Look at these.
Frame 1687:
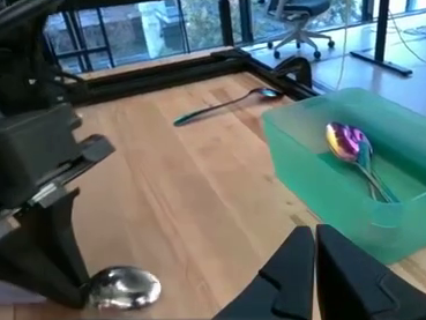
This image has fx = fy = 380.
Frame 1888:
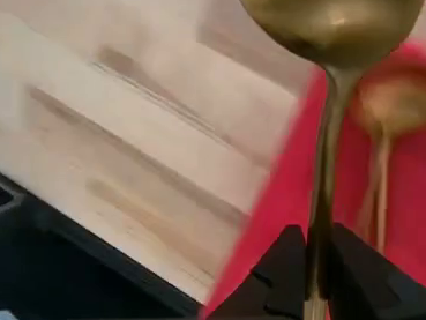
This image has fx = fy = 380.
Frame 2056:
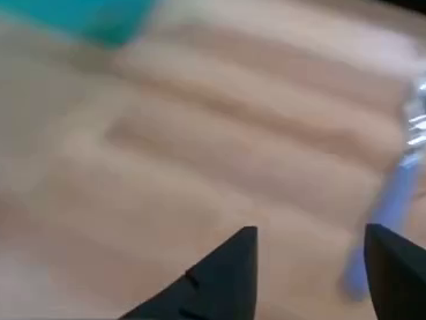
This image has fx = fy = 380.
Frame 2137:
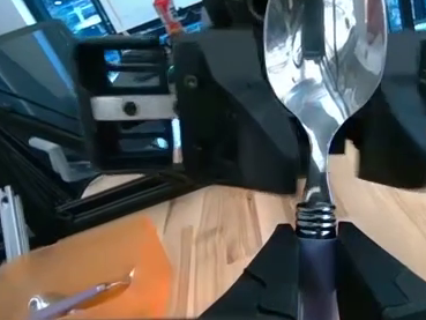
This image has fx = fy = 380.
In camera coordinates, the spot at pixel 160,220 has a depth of 1.8 feet.
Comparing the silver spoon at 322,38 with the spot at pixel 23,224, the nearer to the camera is the silver spoon at 322,38.
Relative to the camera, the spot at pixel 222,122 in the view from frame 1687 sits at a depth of 1.7 feet.
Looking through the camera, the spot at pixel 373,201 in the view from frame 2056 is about 0.7 feet away.
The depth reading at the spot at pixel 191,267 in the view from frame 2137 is 1.4 feet.
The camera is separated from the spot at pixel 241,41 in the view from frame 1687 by 12.3 feet.
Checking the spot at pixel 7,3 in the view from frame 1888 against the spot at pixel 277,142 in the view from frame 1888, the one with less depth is the spot at pixel 277,142 in the view from frame 1888.
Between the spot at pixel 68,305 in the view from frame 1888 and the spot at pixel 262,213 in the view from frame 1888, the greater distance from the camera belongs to the spot at pixel 68,305 in the view from frame 1888.
